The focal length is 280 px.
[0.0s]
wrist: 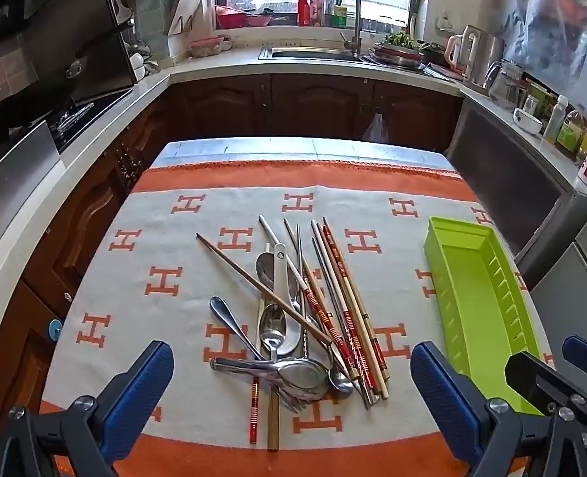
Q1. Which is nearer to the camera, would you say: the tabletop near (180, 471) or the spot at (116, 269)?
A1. The tabletop near (180, 471)

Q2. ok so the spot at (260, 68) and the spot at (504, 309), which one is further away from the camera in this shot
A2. The spot at (260, 68)

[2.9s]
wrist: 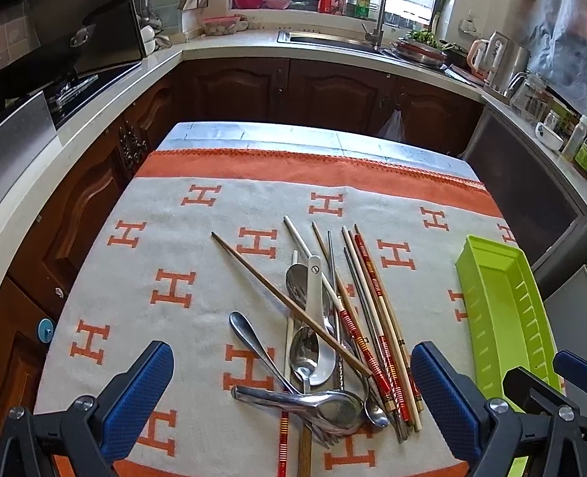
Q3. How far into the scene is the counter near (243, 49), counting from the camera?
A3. 73.6 centimeters

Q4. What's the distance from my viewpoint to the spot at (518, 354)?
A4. 25.5 centimeters

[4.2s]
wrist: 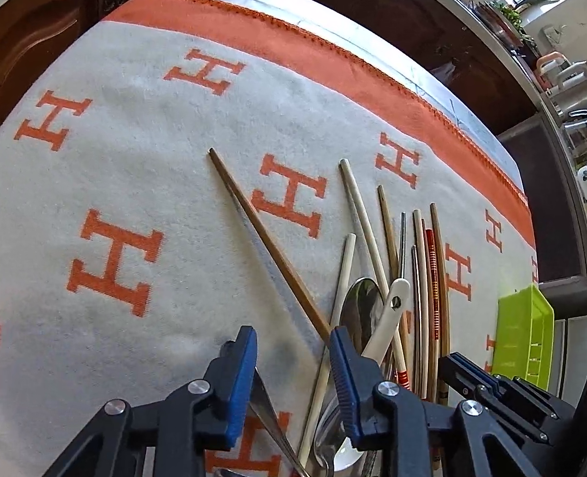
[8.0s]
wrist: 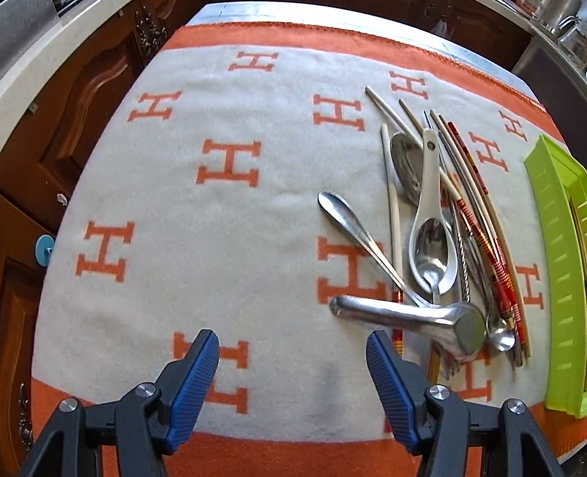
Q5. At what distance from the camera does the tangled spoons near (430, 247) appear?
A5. 18.0 centimeters

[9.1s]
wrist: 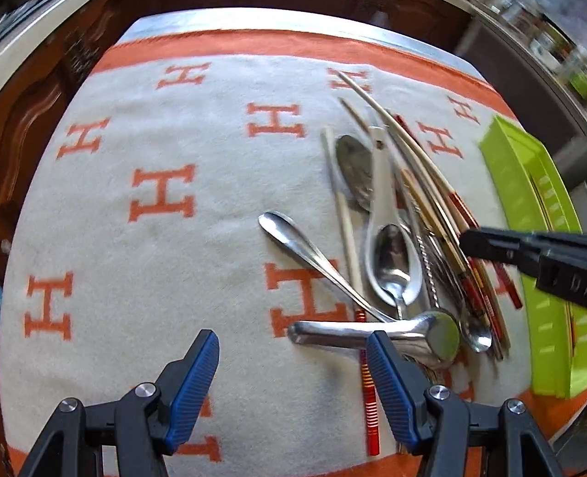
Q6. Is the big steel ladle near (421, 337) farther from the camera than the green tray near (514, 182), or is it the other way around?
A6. The green tray

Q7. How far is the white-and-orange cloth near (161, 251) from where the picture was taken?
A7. 16.1 centimeters

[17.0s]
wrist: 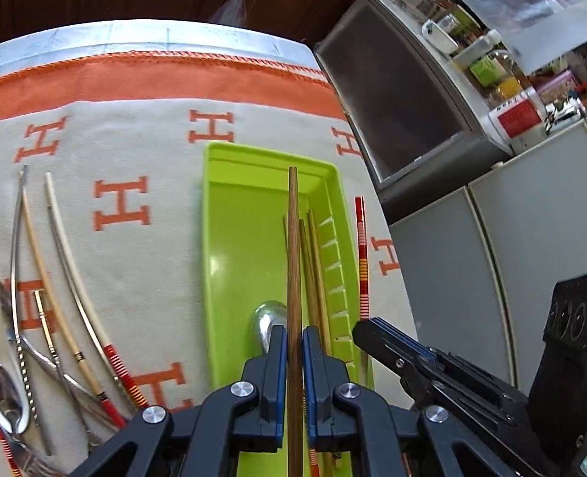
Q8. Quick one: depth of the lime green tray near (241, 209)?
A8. 23.8 centimeters

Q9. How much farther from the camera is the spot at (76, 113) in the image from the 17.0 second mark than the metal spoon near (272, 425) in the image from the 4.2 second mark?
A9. 6.6 centimeters

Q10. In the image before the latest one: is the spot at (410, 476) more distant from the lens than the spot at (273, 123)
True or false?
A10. False

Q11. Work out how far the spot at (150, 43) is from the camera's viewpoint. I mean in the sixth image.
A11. 26.7 centimeters

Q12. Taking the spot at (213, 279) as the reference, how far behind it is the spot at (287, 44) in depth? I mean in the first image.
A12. 86.1 centimeters

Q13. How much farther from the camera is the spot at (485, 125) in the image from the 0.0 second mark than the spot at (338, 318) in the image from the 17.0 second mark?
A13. 54.5 centimeters

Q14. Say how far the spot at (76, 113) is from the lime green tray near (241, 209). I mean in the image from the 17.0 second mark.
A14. 19.7 centimeters

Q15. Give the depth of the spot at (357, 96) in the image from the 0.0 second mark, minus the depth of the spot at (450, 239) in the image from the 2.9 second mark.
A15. 54.0 centimeters

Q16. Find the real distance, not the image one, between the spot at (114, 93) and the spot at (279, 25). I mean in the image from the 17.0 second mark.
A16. 76.9 centimeters

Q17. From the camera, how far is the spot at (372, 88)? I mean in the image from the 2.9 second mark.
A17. 84.9 centimeters

